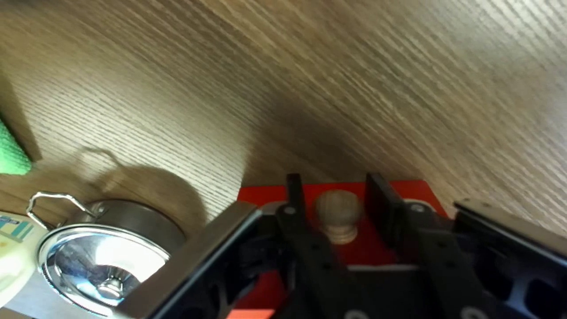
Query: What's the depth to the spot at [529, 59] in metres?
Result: 0.155 metres
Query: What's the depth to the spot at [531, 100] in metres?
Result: 0.166 metres
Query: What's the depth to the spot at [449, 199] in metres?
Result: 0.205 metres
